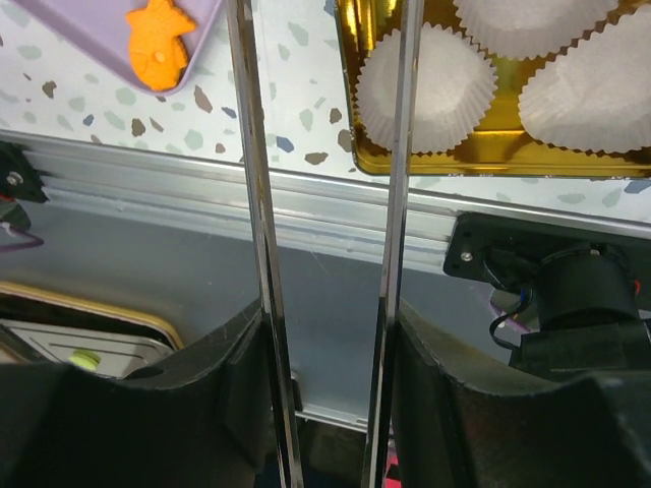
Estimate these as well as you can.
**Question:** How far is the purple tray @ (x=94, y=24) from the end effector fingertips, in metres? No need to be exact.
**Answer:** 0.26

